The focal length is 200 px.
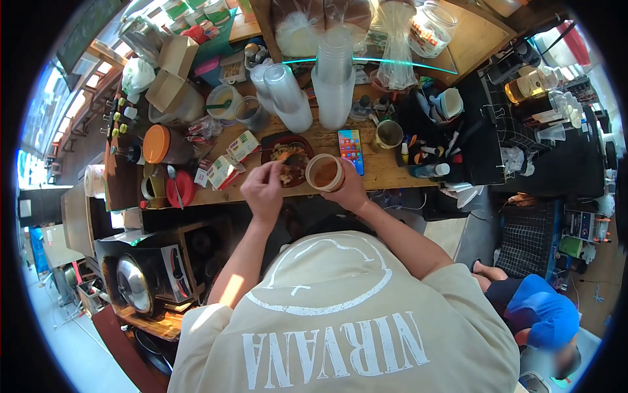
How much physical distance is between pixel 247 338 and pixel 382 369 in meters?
0.151

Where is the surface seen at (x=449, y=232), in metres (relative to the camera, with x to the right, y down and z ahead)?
(1.053, 0.246, 1.450)

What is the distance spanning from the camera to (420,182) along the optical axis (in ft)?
2.043

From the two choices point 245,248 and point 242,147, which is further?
point 242,147

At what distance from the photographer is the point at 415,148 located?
569mm

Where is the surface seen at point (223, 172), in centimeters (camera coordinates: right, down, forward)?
(-32.1, -9.8, 57.8)

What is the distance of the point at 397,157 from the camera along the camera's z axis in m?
0.620

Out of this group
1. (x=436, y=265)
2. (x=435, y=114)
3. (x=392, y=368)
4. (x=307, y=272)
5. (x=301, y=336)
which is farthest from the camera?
(x=435, y=114)

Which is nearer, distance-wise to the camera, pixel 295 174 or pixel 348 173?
pixel 348 173

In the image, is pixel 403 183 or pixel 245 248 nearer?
pixel 245 248

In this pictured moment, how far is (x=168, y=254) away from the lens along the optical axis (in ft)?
2.298

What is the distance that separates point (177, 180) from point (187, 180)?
0.149 ft

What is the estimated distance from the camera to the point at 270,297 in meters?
0.246

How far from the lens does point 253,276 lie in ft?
1.260

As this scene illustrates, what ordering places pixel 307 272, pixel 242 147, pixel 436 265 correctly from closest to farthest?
pixel 307 272 < pixel 436 265 < pixel 242 147

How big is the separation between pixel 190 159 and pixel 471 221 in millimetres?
1987

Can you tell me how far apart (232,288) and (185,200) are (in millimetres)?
446

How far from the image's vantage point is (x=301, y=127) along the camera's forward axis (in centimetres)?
59.7

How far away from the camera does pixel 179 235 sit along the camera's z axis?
777 mm

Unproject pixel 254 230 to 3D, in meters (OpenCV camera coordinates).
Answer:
(-0.142, 0.055, 0.391)

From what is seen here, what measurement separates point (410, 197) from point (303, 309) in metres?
1.101

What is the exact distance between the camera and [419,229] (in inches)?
58.24

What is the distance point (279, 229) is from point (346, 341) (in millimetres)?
1315
